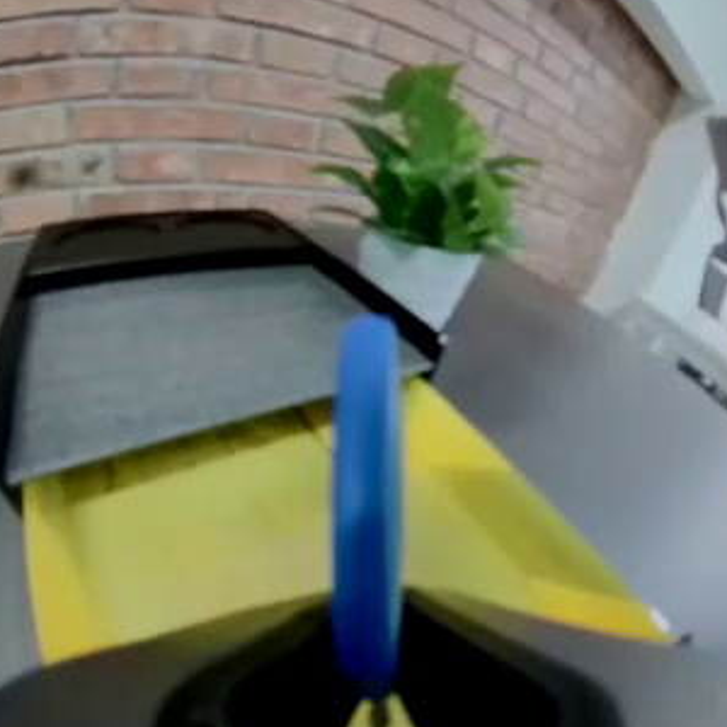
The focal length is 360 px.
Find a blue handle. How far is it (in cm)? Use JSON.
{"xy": [367, 410], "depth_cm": 8.5}
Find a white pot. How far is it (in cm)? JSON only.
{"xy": [427, 277], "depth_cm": 26.2}
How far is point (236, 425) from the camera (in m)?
0.195
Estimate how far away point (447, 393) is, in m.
0.285
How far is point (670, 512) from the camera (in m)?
0.234
